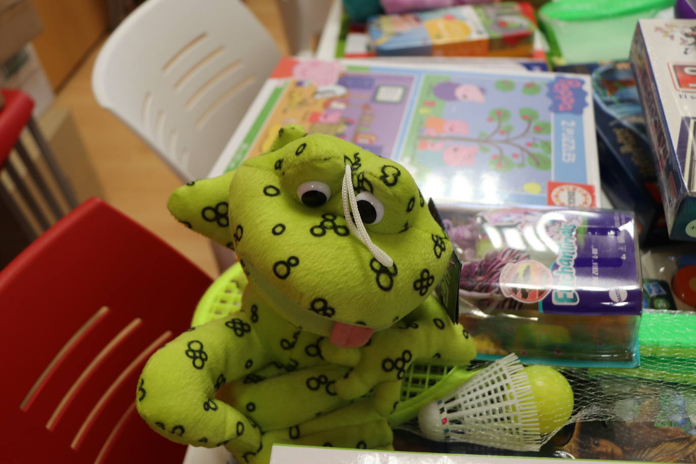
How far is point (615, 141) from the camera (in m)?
0.688
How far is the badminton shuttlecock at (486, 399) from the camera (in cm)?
43.0
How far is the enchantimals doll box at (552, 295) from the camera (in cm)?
47.0
